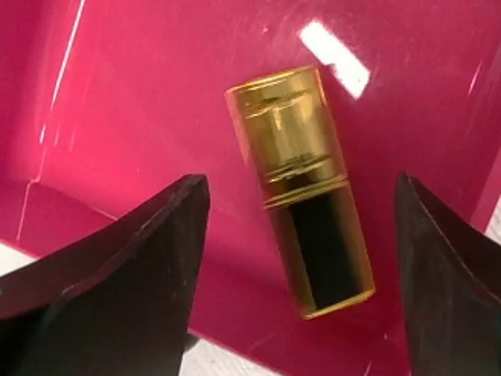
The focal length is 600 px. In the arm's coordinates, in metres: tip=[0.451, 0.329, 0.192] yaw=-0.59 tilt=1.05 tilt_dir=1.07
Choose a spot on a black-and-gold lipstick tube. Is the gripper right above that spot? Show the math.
Black-and-gold lipstick tube: pixel (285, 125)
Going straight down, the gripper lands at: (319, 195)
Offset right in the image ≈ -0.010 m
Offset up in the image ≈ 0.021 m
Image right, in the arm's axes = (cos(yaw), sin(yaw)) = (cos(-0.59), sin(-0.59)) = (0.831, -0.556)
Image up, in the arm's axes = (-sin(yaw), cos(yaw)) = (0.556, 0.831)
Move = offset right · image right + offset up · image up = -0.010 · (0.831, -0.556) + 0.021 · (0.556, 0.831) = (0.003, 0.023) m
New position = tip + move = (0.451, 0.329) + (0.003, 0.023) = (0.454, 0.352) m
Distance to move = √(0.003² + 0.023²) = 0.023 m
Lined up (within 0.02 m)? 0.023 ≥ 0.02, so no
